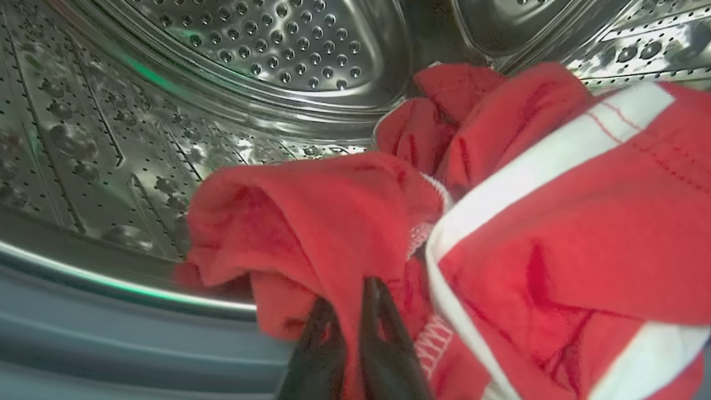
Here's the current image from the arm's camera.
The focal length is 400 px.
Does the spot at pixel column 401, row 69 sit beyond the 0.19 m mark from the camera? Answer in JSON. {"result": true}
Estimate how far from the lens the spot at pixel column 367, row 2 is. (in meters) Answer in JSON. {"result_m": 0.34}
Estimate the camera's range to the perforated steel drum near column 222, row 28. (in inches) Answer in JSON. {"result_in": 13}
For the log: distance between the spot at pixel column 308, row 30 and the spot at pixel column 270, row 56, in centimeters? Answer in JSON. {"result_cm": 4}
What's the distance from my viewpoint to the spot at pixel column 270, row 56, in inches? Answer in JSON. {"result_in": 14}
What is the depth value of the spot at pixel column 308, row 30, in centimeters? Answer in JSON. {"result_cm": 34}
